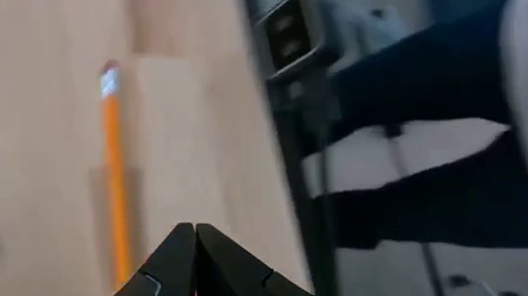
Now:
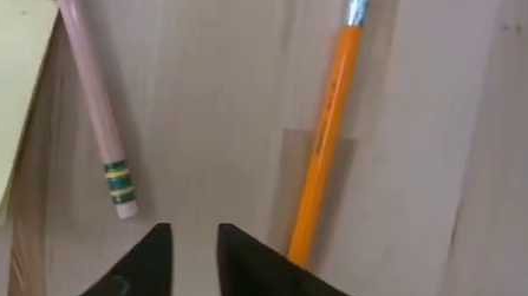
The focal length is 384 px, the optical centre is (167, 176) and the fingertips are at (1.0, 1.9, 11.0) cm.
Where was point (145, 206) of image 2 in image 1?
out of view
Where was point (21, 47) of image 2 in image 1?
out of view
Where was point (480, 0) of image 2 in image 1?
[185, 72]
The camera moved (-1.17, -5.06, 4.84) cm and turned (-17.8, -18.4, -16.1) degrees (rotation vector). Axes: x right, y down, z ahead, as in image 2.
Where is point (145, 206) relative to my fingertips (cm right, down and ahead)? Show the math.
Match in image 1: out of view, so can't triangulate
Depth by eye ≈ 13.8 cm
Right of the camera = (x − centre x) × depth / focal length = (145 − 167) × 13.8 / 384 = -0.8 cm
Down from the camera = (y − centre y) × depth / focal length = (206 − 176) × 13.8 / 384 = 1.1 cm
Offset = (right, down, depth) − fingertips = (-0.8, 1.1, 13.8) − (1.0, 1.9, 11.0) = (-1.8, -0.8, 2.8) cm
Between the fingers? no
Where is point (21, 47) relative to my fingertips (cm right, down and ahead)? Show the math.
Match in image 1: out of view, so can't triangulate
Depth by eye ≈ 12.2 cm
Right of the camera = (x − centre x) × depth / focal length = (21 − 167) × 12.2 / 384 = -4.6 cm
Down from the camera = (y − centre y) × depth / focal length = (47 − 176) × 12.2 / 384 = -4.1 cm
Offset = (right, down, depth) − fingertips = (-4.6, -4.1, 12.2) − (1.0, 1.9, 11.0) = (-5.6, -6.0, 1.2) cm
Between the fingers? no
